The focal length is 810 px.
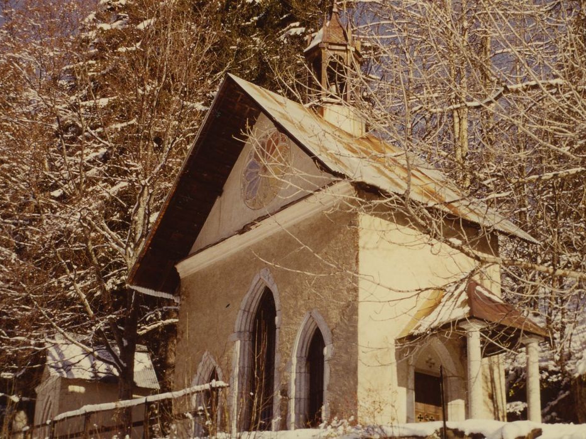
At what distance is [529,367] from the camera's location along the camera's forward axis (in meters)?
12.1

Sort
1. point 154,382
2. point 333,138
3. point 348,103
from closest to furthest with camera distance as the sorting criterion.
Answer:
point 348,103 < point 333,138 < point 154,382

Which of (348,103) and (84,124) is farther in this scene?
(84,124)

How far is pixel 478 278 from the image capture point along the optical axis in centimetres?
1426

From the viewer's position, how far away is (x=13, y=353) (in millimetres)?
17792

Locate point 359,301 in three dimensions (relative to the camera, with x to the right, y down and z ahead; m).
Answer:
(1.00, 1.24, 12.12)

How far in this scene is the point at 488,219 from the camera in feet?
33.7

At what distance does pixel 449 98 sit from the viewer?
34.6 ft

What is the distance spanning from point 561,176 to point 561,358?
958cm

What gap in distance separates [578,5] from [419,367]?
5.99 meters

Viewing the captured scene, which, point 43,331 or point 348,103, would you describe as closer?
point 348,103

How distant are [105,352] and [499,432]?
43.2 ft

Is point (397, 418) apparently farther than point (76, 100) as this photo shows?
No

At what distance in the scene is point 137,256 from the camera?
53.0ft

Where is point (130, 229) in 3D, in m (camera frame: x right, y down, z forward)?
(-3.33, 0.20, 16.48)

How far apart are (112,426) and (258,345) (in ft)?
10.4

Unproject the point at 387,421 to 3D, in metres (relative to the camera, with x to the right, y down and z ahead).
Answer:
(1.37, 2.92, 11.66)

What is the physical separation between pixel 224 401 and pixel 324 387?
2259 millimetres

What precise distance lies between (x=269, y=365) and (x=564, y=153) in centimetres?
758

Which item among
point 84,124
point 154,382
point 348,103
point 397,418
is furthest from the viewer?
point 154,382

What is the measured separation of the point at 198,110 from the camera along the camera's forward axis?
21.0 meters

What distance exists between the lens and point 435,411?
13088 millimetres

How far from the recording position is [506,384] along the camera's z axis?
1847 centimetres
